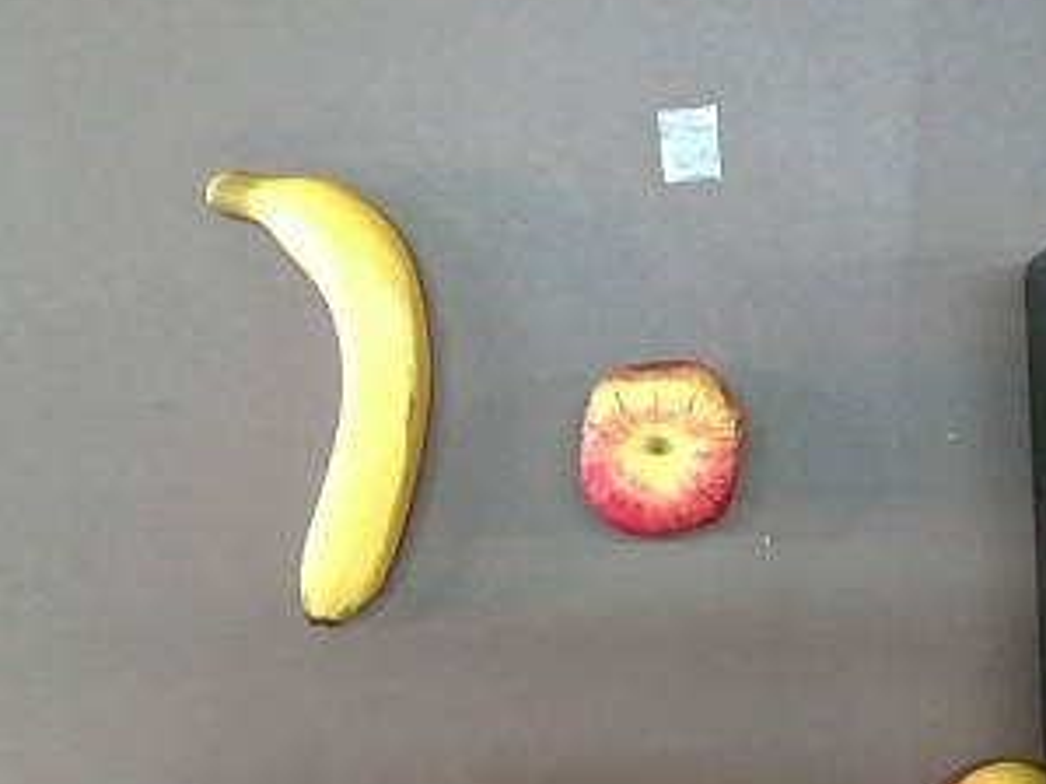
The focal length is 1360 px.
In normalised coordinates running from -1 at the right edge to +1 at the left edge, is the banana's horizontal coordinate negative or positive?
1. negative
2. positive

2. positive

If you average the pixel positions of the banana and the apple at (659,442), is the result to the right or left of the apple?
1. right
2. left

2. left

